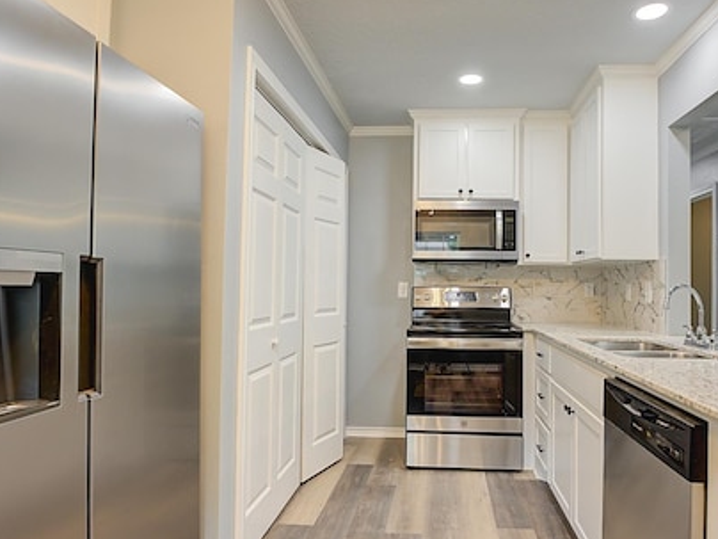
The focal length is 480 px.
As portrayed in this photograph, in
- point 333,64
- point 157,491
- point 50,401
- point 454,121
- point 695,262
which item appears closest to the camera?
point 50,401

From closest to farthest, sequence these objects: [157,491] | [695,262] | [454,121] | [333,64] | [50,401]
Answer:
[50,401] → [157,491] → [333,64] → [454,121] → [695,262]

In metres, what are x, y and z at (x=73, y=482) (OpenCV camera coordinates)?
(-0.64, 0.49, 1.21)

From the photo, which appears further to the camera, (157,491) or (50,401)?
(157,491)

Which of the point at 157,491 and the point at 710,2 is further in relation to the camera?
the point at 710,2

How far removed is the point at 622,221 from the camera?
8.38ft

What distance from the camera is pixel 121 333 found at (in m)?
1.40

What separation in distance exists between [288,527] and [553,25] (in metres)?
2.77

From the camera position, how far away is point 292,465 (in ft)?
8.96

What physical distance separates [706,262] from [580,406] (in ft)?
10.9

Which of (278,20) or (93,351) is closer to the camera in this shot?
(93,351)

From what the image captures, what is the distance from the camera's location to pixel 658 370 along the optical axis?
140cm

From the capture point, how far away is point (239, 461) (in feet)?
6.18

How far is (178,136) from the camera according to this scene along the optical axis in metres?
1.63

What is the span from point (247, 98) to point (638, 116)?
83.7 inches

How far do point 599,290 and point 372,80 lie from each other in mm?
2260

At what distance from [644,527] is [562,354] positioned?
1133mm

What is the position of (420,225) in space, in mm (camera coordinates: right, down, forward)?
(454, -312, 3347)

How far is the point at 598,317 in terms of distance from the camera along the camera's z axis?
342 cm

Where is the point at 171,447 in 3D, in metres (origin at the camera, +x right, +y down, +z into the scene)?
(-0.56, 0.55, 1.57)

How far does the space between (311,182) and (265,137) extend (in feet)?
2.24

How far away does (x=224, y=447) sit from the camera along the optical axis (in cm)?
179

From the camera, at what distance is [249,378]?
2.12m
